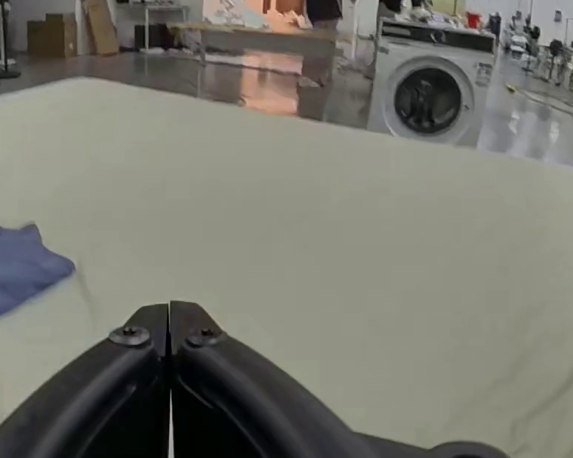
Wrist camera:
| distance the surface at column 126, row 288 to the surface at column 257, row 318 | 15 cm |
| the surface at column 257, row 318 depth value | 44 cm |
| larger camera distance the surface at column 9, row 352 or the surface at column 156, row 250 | the surface at column 156, row 250 |
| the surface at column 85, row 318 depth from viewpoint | 39 cm |
